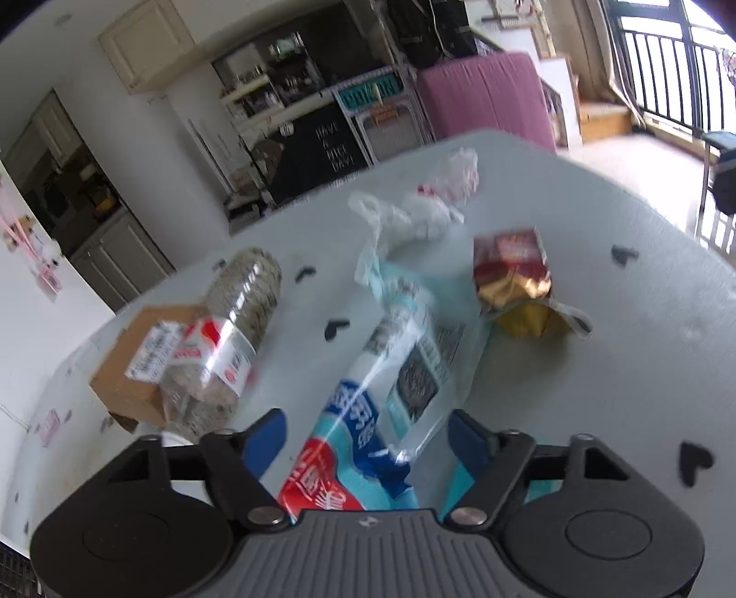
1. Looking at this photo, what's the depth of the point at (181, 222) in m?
1.9
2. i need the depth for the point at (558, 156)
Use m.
0.4
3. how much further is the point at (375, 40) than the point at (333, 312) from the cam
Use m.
1.2
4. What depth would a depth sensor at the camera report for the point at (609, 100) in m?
1.8
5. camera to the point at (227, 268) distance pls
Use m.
0.3
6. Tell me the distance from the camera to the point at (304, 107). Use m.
1.7
